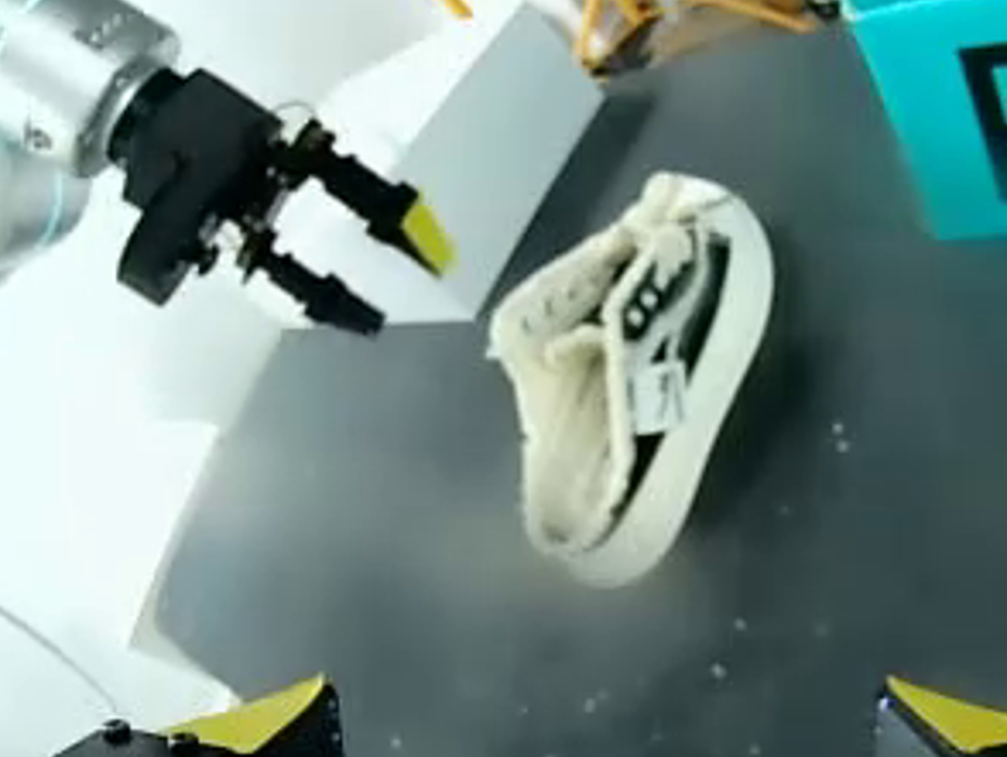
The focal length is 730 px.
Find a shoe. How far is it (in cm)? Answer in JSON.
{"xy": [628, 364], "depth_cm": 35.9}
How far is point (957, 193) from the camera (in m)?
0.34
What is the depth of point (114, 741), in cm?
7.1
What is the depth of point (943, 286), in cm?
36.4
